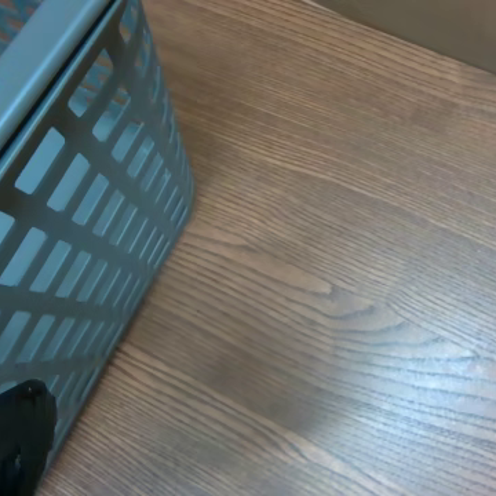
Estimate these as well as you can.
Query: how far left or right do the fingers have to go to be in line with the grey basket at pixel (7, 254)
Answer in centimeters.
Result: left: 10.4
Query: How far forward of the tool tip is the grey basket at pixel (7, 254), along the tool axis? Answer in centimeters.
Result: 7.8
